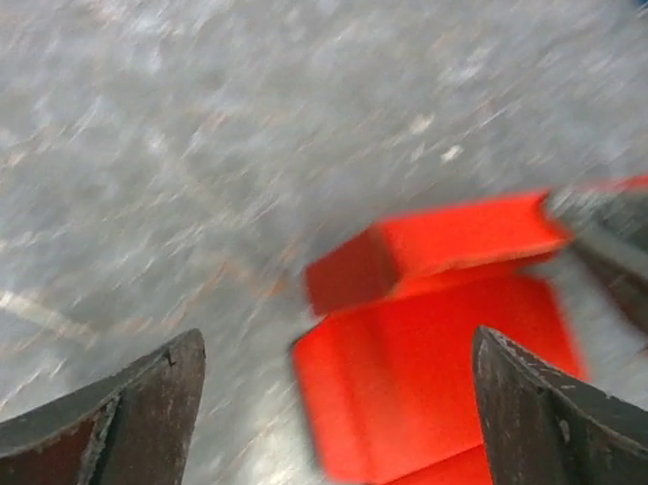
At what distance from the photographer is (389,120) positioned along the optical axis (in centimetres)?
29.7

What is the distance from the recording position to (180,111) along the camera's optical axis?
251 mm

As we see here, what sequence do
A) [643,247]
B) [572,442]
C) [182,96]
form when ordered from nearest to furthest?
[572,442]
[643,247]
[182,96]

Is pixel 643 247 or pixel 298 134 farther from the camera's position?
pixel 298 134

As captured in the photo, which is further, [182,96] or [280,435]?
[182,96]

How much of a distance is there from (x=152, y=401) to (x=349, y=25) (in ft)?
0.829

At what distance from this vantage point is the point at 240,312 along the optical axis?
0.776ft

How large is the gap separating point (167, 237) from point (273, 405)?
3.39 inches

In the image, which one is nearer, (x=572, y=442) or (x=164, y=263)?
(x=572, y=442)

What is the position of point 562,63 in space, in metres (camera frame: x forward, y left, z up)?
(0.371, -0.166, 0.124)

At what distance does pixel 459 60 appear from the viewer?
0.330 m

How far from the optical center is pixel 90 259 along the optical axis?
219 mm

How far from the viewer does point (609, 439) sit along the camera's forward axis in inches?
2.83

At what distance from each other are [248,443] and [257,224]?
3.84 inches

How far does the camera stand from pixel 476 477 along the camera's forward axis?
255mm

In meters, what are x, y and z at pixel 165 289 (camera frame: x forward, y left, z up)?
(0.227, 0.066, -0.020)

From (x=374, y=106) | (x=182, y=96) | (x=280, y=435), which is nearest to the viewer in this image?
(x=280, y=435)

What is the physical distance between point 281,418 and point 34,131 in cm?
15.8

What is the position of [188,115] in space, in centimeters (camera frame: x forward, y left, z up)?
(25.2, 6.2, 5.8)

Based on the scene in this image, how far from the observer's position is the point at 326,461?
231 millimetres

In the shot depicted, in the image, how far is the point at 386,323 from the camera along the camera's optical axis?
262 mm

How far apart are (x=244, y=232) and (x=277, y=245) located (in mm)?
16

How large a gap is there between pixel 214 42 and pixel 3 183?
0.382 ft
